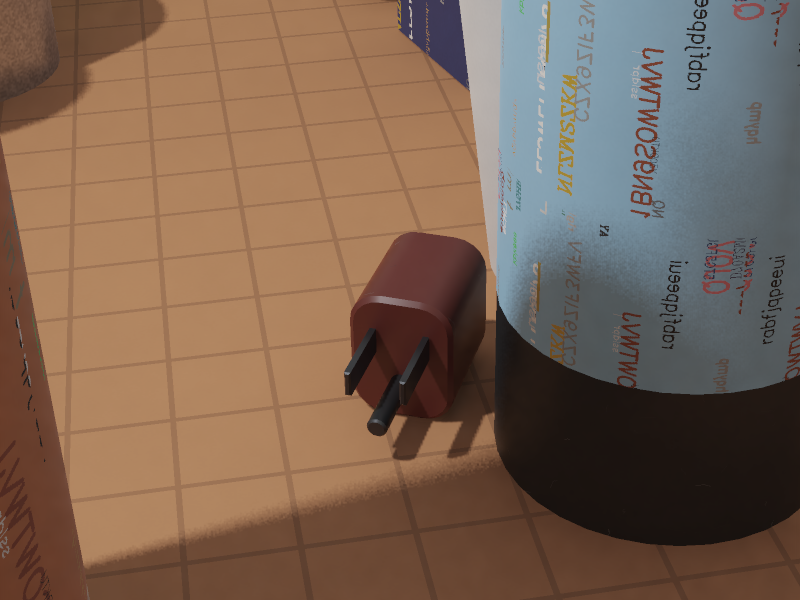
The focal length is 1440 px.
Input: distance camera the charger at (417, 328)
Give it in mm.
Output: That's 326 millimetres.
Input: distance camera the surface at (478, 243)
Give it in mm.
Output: That's 407 millimetres.
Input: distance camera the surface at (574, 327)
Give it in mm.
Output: That's 283 millimetres.
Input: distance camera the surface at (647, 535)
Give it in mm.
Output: That's 303 millimetres.
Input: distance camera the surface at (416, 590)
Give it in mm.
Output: That's 294 millimetres.
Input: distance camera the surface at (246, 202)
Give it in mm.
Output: That's 430 millimetres.
